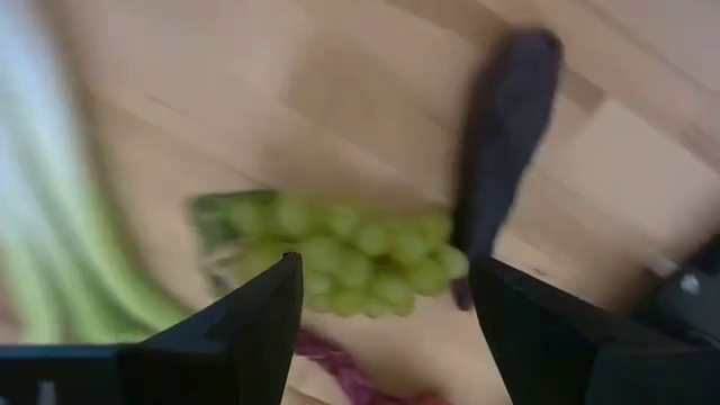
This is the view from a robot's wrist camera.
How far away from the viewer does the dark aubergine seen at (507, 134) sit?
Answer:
0.174 m.
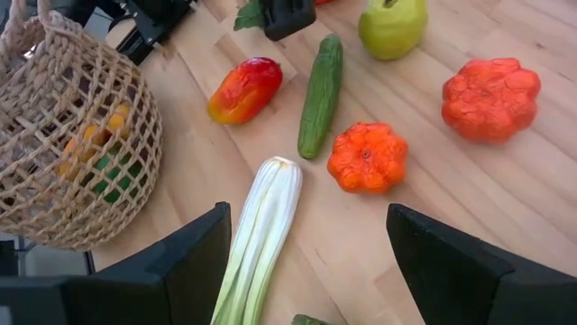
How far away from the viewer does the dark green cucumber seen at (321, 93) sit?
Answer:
0.349 m.
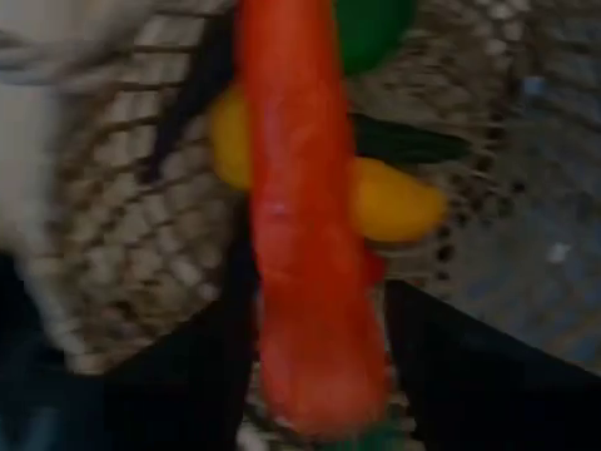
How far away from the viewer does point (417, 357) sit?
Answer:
0.085 m.
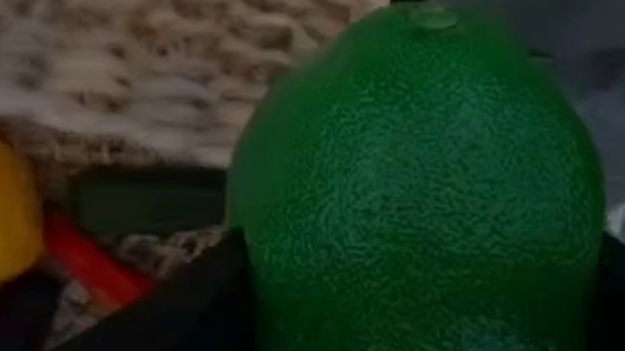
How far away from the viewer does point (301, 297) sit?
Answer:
0.089 m.
